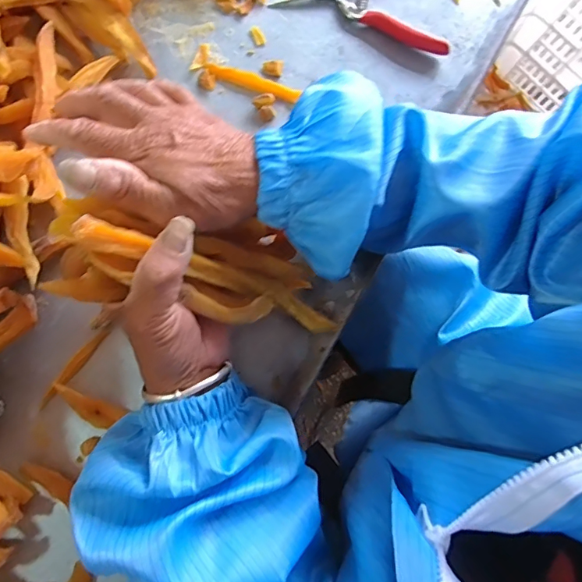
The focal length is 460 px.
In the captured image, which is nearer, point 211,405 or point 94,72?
point 211,405

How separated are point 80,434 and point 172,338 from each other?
0.157 meters

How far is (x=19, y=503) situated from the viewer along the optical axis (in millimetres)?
349

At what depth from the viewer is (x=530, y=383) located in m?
0.267

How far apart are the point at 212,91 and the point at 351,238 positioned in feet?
0.773

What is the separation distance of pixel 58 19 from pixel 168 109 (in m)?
0.206

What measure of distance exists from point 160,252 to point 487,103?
0.897m

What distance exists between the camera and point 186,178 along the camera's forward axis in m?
0.266

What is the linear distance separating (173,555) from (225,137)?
0.242 m

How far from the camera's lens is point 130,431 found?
1.066 feet

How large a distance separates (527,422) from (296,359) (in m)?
0.171

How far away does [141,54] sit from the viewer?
398mm

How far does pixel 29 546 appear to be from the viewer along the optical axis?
355 mm

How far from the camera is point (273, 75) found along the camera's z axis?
1.374 ft

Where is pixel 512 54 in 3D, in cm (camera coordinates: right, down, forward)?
(42.6, -45.6, 86.4)

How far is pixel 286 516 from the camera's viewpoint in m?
0.302

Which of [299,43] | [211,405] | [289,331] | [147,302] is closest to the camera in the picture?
[147,302]

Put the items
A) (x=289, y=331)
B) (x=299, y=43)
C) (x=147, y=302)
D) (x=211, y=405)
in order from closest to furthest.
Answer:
(x=147, y=302)
(x=211, y=405)
(x=289, y=331)
(x=299, y=43)

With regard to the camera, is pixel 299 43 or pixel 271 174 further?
pixel 299 43

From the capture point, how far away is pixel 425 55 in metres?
0.434

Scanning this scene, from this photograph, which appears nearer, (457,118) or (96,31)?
(457,118)

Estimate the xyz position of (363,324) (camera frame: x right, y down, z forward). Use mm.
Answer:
(73, 32, 474)

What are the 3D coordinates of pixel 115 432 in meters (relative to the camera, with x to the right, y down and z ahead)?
(-0.121, 0.096, 0.324)
